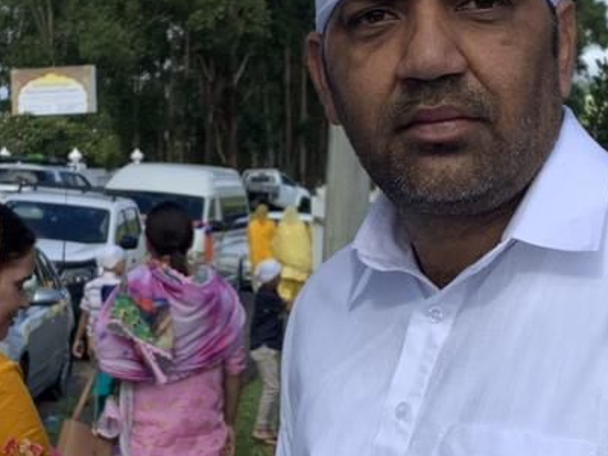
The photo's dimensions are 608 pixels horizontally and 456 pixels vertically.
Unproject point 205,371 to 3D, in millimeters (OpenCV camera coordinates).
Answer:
(-453, 655, 6750)

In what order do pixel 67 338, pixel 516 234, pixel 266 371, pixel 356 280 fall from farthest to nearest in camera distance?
pixel 67 338 → pixel 266 371 → pixel 356 280 → pixel 516 234

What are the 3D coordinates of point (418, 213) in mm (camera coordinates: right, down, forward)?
(163, -22, 2120)

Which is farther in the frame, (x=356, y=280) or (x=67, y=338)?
(x=67, y=338)

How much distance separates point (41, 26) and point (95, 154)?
385 centimetres

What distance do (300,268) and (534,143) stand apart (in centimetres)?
1193

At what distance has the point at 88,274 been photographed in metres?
15.6

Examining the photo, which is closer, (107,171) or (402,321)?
(402,321)

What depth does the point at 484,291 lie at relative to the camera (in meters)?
2.06

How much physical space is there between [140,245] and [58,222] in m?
1.26

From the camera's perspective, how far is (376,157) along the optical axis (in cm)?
214

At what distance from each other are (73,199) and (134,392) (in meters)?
10.7

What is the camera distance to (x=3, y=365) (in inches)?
155

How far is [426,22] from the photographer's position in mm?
2073

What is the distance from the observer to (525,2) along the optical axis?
212 centimetres

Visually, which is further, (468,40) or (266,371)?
(266,371)

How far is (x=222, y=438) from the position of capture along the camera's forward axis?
265 inches

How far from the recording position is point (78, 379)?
14218 millimetres

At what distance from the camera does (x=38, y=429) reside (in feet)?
13.1

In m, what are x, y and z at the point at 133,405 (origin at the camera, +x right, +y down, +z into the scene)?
(-0.78, 0.80, 6.70)

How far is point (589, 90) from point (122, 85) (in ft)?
132

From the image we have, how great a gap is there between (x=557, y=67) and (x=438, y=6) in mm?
235

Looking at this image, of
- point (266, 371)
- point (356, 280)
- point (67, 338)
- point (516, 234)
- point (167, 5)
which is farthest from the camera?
point (167, 5)
